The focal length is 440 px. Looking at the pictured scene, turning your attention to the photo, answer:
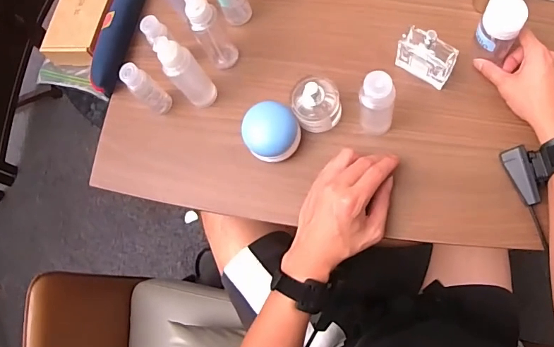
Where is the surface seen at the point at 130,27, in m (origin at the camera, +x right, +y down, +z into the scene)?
(-0.227, -0.205, 0.599)

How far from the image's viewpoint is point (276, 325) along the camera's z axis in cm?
43.6

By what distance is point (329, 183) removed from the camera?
438 mm

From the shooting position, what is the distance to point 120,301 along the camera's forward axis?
2.460 ft

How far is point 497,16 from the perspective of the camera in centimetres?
41.6

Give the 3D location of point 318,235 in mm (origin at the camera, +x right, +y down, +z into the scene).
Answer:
(41, 64, 448)

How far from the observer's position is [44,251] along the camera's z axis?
128.7 cm

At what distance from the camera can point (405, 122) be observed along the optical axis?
494 mm

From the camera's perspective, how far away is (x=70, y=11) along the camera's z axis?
0.613 meters

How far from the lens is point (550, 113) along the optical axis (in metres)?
0.400

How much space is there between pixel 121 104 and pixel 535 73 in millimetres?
540

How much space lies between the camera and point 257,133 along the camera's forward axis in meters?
0.485

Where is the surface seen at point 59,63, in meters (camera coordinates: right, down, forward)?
(-0.386, -0.171, 0.670)
